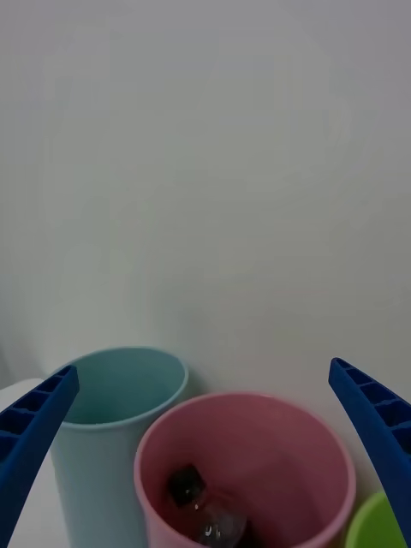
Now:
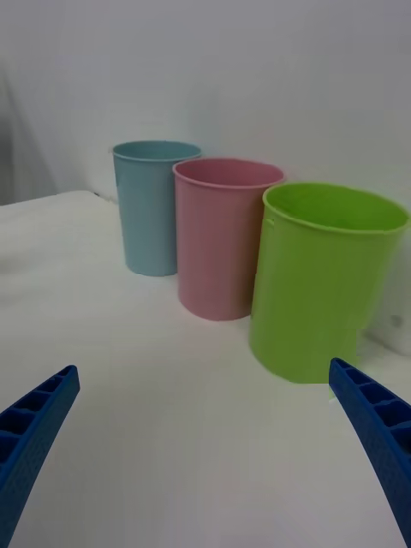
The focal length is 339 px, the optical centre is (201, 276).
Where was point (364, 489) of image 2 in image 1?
out of view
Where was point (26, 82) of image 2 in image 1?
out of view
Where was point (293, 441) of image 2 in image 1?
out of view
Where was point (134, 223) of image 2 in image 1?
[81, 515]
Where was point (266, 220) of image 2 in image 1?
out of view
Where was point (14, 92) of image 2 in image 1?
out of view
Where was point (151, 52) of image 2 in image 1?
[102, 232]
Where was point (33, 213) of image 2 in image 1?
out of view
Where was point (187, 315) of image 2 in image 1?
out of view
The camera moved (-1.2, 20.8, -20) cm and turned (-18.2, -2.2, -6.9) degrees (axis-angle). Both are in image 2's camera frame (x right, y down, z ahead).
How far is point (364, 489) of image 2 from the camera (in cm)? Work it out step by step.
In image 1: out of view, so can't triangulate
Depth by eye ≈ 33.4 cm
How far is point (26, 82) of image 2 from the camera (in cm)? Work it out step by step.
In image 1: out of view, so can't triangulate
Depth by eye ≈ 111.4 cm
